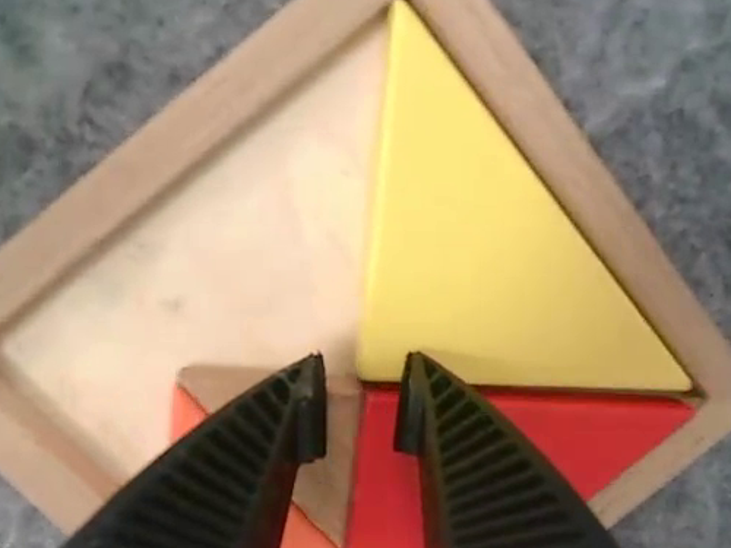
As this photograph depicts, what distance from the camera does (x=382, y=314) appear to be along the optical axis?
0.424 feet

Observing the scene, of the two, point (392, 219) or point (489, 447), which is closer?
point (489, 447)

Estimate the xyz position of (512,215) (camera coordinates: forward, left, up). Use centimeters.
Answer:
(12.8, -2.8, 1.1)

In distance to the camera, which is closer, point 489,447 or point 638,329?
point 489,447

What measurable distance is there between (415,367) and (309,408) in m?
0.022

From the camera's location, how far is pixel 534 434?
136mm

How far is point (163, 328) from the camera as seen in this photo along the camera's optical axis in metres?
0.129

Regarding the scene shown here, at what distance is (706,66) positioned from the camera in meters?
0.136

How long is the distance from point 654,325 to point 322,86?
0.268 ft

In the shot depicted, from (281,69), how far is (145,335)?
57mm

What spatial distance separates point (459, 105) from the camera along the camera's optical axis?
4.83 inches

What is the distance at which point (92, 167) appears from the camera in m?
0.124

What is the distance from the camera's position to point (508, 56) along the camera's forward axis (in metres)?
0.122

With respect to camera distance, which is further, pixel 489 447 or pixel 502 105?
pixel 502 105

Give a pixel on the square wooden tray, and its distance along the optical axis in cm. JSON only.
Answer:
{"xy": [189, 139], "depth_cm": 11.8}

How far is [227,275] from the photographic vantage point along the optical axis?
0.128 m

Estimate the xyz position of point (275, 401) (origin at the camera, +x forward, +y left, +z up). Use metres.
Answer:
(0.110, 0.015, -0.021)

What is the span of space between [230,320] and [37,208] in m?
0.042
